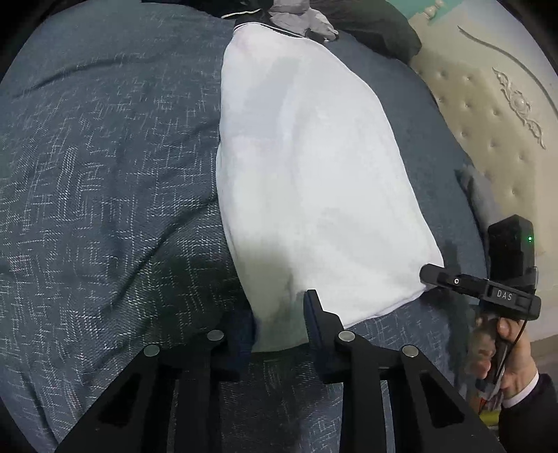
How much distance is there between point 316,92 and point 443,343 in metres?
0.330

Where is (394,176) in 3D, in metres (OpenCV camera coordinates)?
(0.117, -0.061, 0.190)

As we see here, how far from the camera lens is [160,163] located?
115mm

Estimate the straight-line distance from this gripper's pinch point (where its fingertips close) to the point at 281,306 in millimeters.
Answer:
15

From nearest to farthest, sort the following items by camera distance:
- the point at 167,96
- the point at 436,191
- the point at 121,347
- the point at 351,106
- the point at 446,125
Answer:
the point at 121,347 → the point at 167,96 → the point at 351,106 → the point at 436,191 → the point at 446,125

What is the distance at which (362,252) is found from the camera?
0.150 meters

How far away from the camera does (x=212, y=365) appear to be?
5.7 centimetres

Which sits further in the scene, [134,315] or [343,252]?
[343,252]

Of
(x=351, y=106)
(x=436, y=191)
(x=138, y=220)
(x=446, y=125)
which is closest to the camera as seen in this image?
(x=138, y=220)

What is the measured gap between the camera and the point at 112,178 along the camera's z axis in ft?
0.321

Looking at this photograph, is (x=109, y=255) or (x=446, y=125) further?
(x=446, y=125)

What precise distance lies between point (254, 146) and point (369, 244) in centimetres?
11.1

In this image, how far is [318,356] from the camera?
2.65 inches

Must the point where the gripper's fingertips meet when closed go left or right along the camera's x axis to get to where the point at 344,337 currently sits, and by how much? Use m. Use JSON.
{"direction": "right", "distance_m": 0.024}

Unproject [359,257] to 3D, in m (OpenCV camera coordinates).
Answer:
(0.058, 0.015, 0.148)

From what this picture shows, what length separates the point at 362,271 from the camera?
14.8cm

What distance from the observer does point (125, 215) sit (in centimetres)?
9.9

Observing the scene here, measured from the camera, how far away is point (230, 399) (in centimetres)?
9.6

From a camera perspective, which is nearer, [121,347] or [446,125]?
[121,347]

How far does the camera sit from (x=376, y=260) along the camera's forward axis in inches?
6.11

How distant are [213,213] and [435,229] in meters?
0.305

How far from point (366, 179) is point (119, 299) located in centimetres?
19.8

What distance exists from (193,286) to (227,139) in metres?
0.100

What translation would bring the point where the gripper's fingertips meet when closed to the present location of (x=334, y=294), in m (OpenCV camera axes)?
(0.035, 0.003, 0.003)

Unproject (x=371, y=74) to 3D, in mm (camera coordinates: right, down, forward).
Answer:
(239, -422, 400)

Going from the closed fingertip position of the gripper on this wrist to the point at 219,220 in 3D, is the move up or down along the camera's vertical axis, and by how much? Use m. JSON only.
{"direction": "up", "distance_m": 0.045}

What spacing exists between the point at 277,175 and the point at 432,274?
0.183m
